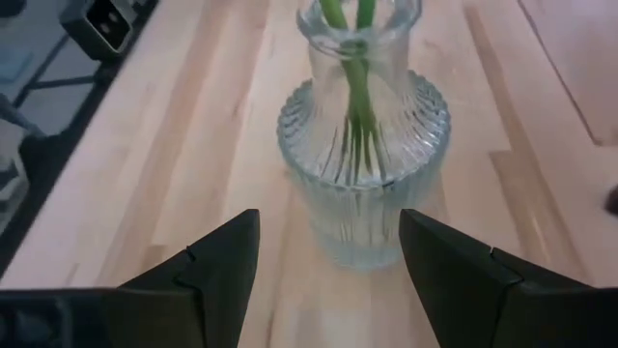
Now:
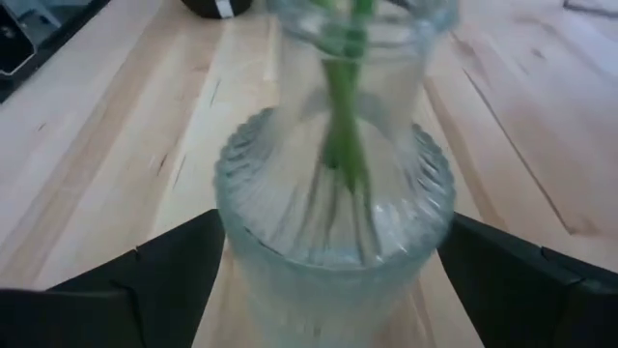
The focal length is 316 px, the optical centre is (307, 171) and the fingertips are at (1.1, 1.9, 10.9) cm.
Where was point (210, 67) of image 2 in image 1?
[265, 23]
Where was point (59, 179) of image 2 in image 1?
[166, 128]
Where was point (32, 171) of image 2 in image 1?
[147, 124]
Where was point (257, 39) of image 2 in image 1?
out of view
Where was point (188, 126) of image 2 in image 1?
[252, 78]
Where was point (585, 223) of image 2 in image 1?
[613, 135]
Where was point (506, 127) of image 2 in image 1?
[550, 49]
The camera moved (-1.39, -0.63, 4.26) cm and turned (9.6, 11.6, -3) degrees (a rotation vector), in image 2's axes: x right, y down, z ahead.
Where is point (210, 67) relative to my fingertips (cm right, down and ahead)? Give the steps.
In image 1: (265, 23)
Lens distortion: small
Corrected for the turn = (265, 23) rotated by (-9.6, -11.6, 3) degrees = (208, 75)
Disparity in y = 75 − 67 = 8 px, too small to triangulate
Depth ≈ 26.9 cm
Right of the camera ≈ -8.3 cm
Down from the camera ≈ -9.0 cm
Offset = (right, down, depth) − fingertips = (-8.3, -9.0, 26.9) − (1.1, 1.9, 10.9) = (-9.4, -10.9, 16.0) cm
Would closing now pinch that exact spot? no
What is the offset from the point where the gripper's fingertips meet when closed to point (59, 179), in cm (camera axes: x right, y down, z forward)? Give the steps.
In image 1: (166, 128)
Lens distortion: small, but the point shifts too little to triangulate reliably
Depth ≈ 18.5 cm
Right of the camera ≈ -14.7 cm
Down from the camera ≈ 0.4 cm
Offset = (right, down, depth) − fingertips = (-14.7, 0.4, 18.5) − (1.1, 1.9, 10.9) = (-15.8, -1.5, 7.6) cm
Would closing now pinch that exact spot? no
